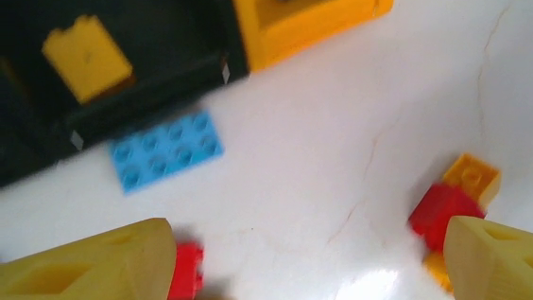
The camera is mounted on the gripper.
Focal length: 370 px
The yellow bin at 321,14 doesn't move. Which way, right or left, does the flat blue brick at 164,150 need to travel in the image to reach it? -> right
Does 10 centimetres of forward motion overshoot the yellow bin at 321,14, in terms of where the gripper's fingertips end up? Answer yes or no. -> No.
